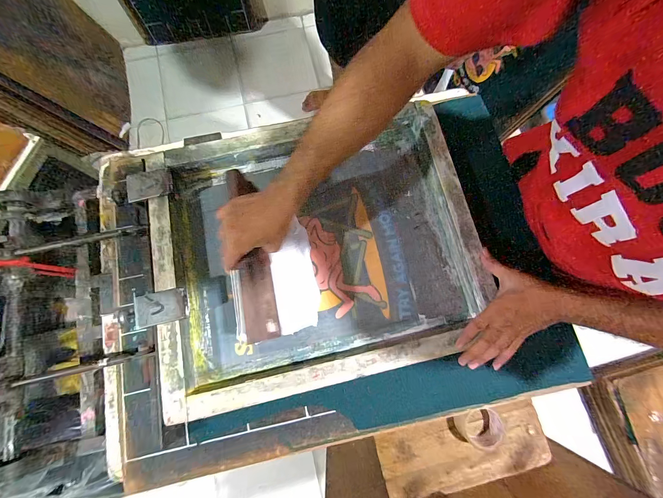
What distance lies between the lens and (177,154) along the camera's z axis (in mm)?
536

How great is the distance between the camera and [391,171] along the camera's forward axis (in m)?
0.57

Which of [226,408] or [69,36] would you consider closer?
[226,408]

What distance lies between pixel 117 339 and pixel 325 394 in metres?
0.39

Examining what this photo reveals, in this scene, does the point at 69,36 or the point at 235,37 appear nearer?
the point at 69,36

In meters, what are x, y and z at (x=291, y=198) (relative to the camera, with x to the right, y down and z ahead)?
(-0.053, -0.067, 0.369)

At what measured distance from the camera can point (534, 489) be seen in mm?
588

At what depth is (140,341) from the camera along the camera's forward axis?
1.626 feet

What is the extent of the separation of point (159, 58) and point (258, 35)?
545 millimetres

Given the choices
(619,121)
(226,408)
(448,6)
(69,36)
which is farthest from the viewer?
(69,36)

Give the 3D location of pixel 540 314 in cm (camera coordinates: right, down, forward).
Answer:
(31.0, 9.7, 41.6)

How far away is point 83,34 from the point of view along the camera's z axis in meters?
1.32

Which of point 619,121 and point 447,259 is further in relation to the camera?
point 447,259

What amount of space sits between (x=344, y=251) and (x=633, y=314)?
1.323 ft

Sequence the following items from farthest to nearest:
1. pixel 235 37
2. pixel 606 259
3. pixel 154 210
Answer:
pixel 235 37 → pixel 154 210 → pixel 606 259

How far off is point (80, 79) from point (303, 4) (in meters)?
1.20

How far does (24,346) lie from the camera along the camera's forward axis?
494 mm

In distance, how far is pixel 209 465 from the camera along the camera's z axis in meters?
0.46

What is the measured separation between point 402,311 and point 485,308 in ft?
0.44

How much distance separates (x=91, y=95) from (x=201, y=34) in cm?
69.3

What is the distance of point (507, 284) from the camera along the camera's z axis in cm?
44.5

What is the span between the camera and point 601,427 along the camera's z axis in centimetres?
110.2

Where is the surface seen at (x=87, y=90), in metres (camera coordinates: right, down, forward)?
(-1.104, -0.717, 1.267)
